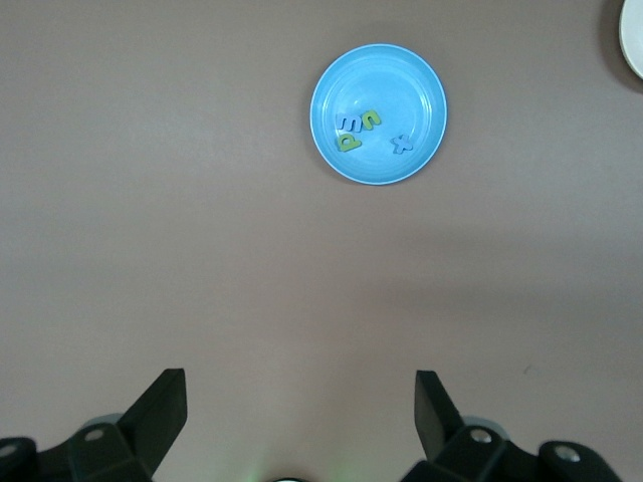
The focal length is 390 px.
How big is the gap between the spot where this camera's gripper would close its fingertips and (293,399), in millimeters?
554

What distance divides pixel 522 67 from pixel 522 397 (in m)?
0.531

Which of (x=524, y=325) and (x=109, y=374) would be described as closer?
(x=524, y=325)

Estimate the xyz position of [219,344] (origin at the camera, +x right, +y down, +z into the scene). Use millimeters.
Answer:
(-180, 171, 665)

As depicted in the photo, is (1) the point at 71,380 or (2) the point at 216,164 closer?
(2) the point at 216,164

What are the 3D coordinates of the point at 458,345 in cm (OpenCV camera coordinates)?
(22.3, 16.8, 64.7)

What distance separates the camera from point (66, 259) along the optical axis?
0.651 metres

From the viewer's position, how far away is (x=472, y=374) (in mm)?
654

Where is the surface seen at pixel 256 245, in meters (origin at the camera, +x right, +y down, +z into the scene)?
(-0.111, 0.000, 0.634)

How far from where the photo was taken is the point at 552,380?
2.133ft

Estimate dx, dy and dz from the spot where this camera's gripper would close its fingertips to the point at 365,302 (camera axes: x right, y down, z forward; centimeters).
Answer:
(7.7, 3.2, 47.8)

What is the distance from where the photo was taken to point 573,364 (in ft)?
2.113

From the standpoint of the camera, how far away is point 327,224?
0.624 meters

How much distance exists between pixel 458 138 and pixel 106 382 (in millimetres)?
724

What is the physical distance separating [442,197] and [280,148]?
26.4 cm

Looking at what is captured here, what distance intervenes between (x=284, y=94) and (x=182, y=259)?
312mm

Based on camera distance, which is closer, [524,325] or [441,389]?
[441,389]

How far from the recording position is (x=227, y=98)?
23.53 inches

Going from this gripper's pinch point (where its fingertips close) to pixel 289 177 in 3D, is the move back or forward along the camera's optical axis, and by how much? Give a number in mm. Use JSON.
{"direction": "forward", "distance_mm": 449}

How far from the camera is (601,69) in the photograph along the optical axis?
56.9 centimetres

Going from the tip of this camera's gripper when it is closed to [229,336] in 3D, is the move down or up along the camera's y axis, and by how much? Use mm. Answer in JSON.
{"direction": "down", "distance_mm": 94}

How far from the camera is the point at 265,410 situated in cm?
68.2

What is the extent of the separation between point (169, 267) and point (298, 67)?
0.381m

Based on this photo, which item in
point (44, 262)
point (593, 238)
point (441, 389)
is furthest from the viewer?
point (44, 262)

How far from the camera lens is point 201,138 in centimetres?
60.9

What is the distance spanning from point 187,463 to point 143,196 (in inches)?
19.21

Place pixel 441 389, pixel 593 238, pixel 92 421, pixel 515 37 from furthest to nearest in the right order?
1. pixel 92 421
2. pixel 593 238
3. pixel 515 37
4. pixel 441 389
